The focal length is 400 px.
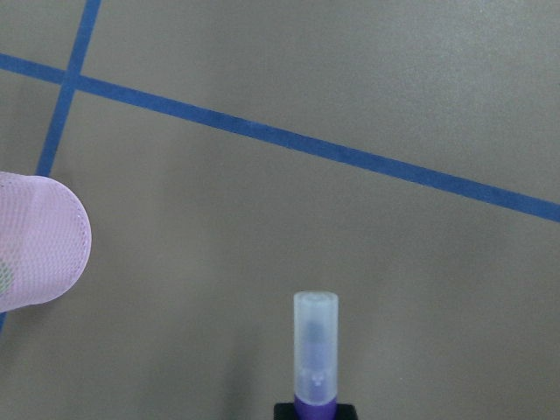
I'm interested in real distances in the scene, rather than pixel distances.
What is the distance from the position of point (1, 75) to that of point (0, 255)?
15.0cm

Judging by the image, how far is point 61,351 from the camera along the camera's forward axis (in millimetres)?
262

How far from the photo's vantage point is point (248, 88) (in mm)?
255

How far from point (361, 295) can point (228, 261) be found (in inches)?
3.31

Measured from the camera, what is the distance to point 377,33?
24.8 cm

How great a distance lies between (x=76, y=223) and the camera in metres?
0.24

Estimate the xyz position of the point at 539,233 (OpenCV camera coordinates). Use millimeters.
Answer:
(151, 14, 235)

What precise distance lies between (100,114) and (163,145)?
0.157 feet

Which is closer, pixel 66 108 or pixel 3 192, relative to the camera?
pixel 3 192

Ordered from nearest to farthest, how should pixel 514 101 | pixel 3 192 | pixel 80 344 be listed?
pixel 3 192
pixel 514 101
pixel 80 344

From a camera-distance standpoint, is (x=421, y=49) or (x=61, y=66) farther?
(x=61, y=66)

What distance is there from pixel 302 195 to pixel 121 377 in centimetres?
16.3

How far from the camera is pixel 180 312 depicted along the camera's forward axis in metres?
0.25

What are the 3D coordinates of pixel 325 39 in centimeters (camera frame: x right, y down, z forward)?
(2.8, -10.5, 25.1)

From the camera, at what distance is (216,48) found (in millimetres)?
257

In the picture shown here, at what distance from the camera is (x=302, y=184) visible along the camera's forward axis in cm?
24.9

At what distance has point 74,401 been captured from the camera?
0.853 ft

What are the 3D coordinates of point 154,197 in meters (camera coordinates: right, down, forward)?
(-0.080, -0.007, 0.258)

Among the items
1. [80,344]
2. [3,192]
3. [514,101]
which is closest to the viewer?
[3,192]

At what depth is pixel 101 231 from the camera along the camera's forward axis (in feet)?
0.85

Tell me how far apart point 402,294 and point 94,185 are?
0.21 metres

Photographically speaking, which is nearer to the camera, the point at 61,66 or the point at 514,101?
the point at 514,101
